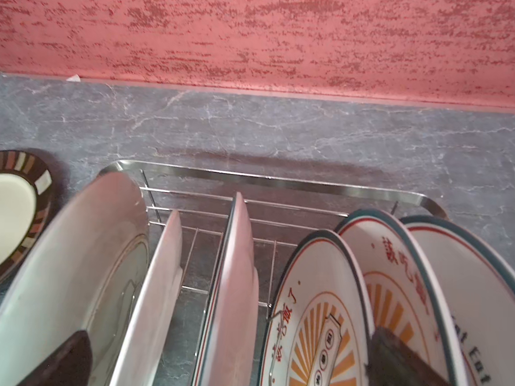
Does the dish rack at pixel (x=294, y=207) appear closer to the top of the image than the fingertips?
yes
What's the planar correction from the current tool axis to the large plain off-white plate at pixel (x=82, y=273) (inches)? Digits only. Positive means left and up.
+2.8, -0.8
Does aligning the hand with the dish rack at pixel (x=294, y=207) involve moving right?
yes
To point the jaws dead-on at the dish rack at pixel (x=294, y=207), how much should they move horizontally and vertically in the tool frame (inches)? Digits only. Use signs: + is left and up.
-3.5, -4.2
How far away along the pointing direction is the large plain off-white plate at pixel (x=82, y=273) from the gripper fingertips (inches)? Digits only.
2.2
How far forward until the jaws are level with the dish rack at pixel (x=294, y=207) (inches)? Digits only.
9.9
